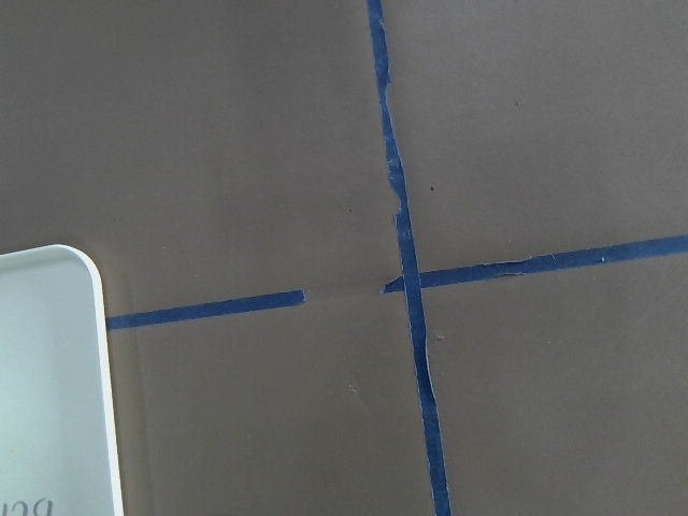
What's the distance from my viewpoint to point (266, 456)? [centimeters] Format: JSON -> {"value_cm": 33.2}
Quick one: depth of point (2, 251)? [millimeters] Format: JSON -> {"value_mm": 386}
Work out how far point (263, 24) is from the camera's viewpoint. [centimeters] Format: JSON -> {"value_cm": 35.2}
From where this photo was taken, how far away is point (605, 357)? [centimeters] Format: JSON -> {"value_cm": 29.3}
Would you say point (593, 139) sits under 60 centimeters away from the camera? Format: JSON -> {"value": true}
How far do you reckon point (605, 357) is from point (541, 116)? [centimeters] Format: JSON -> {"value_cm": 15.1}
